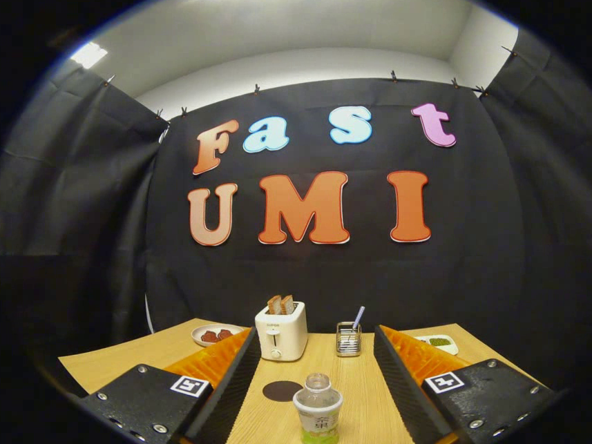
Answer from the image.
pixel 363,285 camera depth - 72.4 centimeters
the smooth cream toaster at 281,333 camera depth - 51.9 centimeters
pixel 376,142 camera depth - 81.3 centimeters
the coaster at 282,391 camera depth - 33.9 centimeters
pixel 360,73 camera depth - 108.9 centimeters
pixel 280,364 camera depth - 47.6 centimeters
